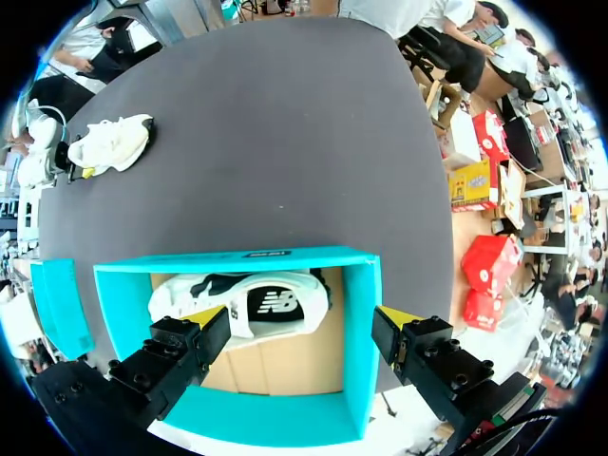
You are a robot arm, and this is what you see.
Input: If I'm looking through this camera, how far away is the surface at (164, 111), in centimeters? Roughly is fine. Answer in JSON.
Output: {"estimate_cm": 31}
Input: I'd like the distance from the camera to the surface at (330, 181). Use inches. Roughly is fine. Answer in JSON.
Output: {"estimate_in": 12}
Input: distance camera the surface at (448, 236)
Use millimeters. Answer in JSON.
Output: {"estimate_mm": 317}
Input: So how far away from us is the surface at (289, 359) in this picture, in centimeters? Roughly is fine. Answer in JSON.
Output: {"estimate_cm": 30}
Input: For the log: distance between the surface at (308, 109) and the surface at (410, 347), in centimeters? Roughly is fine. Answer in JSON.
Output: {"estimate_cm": 37}
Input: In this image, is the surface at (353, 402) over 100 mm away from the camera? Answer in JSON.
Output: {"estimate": true}
